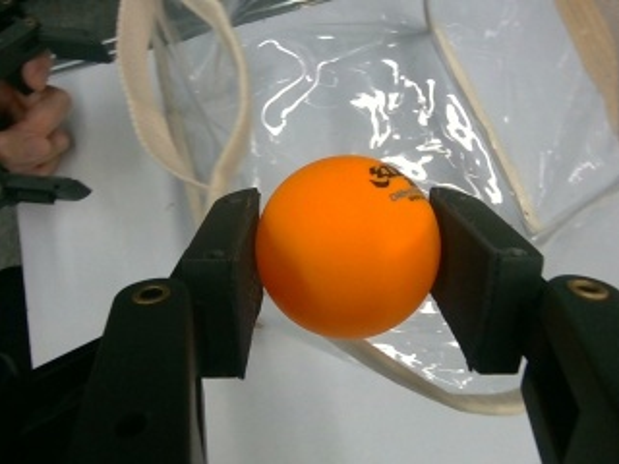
Q1. distance from camera to pixel (484, 115)? Round it.
A1. 34 cm.

Q2. Depth to the ball seen at (347, 244), please. Round it.
A2. 9 cm.

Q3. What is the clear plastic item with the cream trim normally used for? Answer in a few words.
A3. Holding and carrying things

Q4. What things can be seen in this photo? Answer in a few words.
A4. An orange ball, a clear plastic bag, black gripper jaws and a hand

Q5. Going by depth from the camera, is pixel (105, 263) the nearer one relative to pixel (45, 383)?
A5. No.

Q6. Camera-to-pixel (387, 41) range? Round it.
A6. 36 cm.

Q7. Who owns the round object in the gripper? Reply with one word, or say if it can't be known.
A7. Unknown

